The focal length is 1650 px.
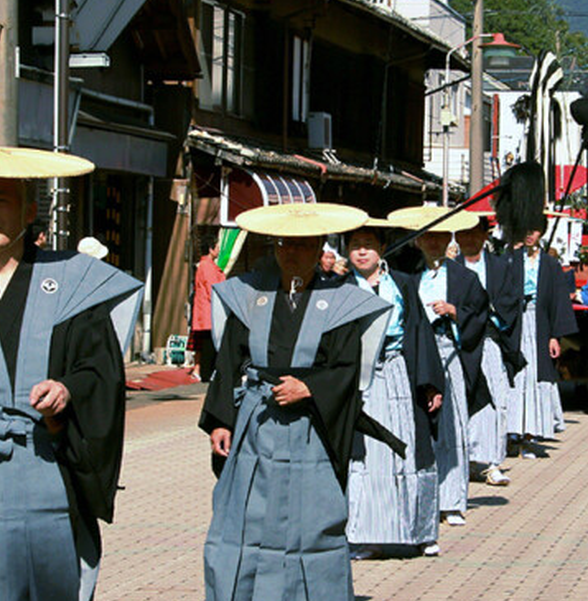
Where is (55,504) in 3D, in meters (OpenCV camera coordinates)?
(-0.72, 0.61, 4.96)

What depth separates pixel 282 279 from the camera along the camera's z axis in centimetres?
730

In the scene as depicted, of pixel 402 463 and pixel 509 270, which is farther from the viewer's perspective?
pixel 509 270

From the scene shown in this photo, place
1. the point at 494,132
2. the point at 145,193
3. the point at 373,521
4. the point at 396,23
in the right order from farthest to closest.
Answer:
the point at 494,132 > the point at 396,23 > the point at 145,193 > the point at 373,521

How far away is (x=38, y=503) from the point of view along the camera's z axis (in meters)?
4.94

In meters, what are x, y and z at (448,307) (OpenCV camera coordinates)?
(0.99, 0.04, 10.53)

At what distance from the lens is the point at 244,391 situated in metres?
7.31

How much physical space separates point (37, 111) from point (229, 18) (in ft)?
21.8

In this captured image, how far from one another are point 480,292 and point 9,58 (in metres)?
4.79

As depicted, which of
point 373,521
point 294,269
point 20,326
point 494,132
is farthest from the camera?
point 494,132

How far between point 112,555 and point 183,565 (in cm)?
52

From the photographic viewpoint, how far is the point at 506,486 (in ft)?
41.8

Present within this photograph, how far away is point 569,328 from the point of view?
1539cm

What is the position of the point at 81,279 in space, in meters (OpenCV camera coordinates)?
(-0.65, -0.06, 5.03)

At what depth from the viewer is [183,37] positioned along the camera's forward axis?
74.4 ft

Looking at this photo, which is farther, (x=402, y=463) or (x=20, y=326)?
(x=402, y=463)

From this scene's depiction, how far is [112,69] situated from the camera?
883 inches

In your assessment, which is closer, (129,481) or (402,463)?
(402,463)

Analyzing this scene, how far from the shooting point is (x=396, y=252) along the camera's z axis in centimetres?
1019

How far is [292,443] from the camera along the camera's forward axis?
722 cm

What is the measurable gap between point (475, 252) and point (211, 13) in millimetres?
13090

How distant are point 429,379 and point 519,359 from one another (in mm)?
4144

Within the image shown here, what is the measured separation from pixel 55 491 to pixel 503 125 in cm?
6754
